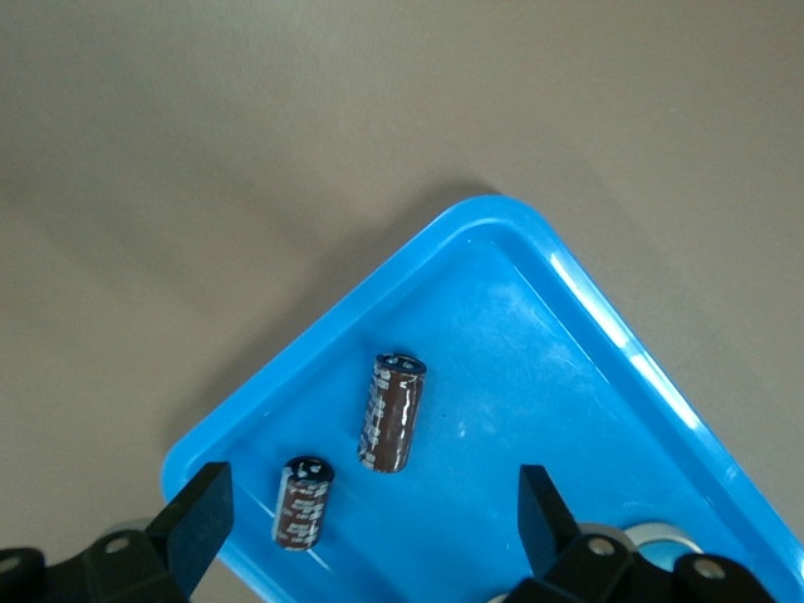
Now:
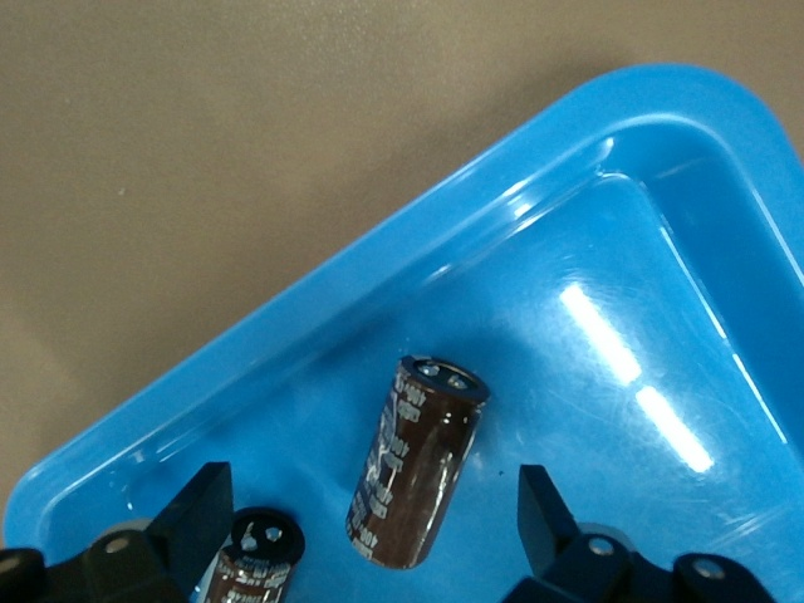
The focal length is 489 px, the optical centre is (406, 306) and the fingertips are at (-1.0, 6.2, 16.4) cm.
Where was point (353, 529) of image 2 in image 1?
[361, 455]
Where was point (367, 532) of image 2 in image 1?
[369, 454]
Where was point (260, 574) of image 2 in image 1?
[312, 487]
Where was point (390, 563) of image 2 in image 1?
[385, 470]
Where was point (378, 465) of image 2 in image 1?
[370, 416]
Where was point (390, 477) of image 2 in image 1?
[377, 421]
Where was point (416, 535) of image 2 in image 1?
[397, 452]
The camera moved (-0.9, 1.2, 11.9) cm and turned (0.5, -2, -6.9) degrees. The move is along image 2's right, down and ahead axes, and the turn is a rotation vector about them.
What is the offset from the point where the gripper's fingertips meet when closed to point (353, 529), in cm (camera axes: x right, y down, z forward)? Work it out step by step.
Match in image 1: (361, 455)
Lens distortion: small
Corrected for the turn = (361, 455) rotated by (-0.5, 2, 6.9) degrees = (360, 454)
Disparity in y = 454 - 529 = -75 px
Pixels from centre = 454 - 306 = 148 px
Depth = (focal length * move down - pixels from centre * move ahead) / disparity = (489 * 1.2 - 148 * 11.9) / (-75) = (586.8 - 1761.2) / (-75) = -1174.4 / (-75) = 15.7 cm
Right of the camera = (x - centre x) * depth / focal length = (353 - 406) * 15.7 / 489 = -1.7 cm
Down from the camera = (y - centre y) * depth / focal length = (529 - 306) * 15.7 / 489 = 7.2 cm
From the fingertips = (right, down, depth) - fingertips = (-1.7, 7.2, 15.7) - (-1.0, 6.2, 16.4) = (-0.7, 1.0, -0.7) cm
Between the fingers? yes
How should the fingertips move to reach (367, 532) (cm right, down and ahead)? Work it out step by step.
Match in image 1: (369, 454)
Lens distortion: small
Corrected for the turn = (369, 454) rotated by (-0.5, 2, 6.9) degrees = (368, 454)
Disparity in y = 454 - 532 = -78 px
Pixels from centre = 454 - 306 = 148 px
Depth = (focal length * move down - pixels from centre * move ahead) / disparity = (489 * 1.2 - 148 * 11.9) / (-78) = (586.8 - 1761.2) / (-78) = -1174.4 / (-78) = 15.1 cm
Right of the camera = (x - centre x) * depth / focal length = (367 - 406) * 15.1 / 489 = -1.2 cm
Down from the camera = (y - centre y) * depth / focal length = (532 - 306) * 15.1 / 489 = 7.0 cm
From the fingertips = (right, down, depth) - fingertips = (-1.2, 7.0, 15.1) - (-1.0, 6.2, 16.4) = (-0.2, 0.8, -1.3) cm
Between the fingers? yes
